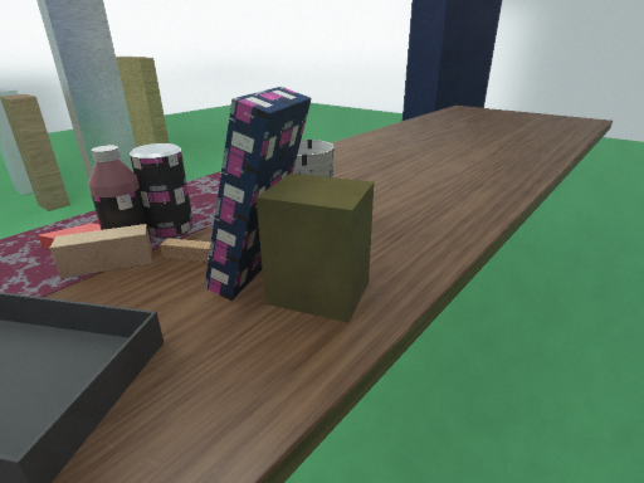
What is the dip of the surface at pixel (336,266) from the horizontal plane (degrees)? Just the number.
90
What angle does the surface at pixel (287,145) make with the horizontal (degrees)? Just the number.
73
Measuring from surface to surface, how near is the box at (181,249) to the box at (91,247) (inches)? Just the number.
0.5
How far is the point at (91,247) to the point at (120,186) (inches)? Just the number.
3.2
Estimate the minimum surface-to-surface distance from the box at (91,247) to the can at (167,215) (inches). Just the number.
1.5
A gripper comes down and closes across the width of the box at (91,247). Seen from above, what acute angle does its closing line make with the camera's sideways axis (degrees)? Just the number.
71
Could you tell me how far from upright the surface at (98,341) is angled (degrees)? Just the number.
90
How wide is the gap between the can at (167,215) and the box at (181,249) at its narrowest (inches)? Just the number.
1.5
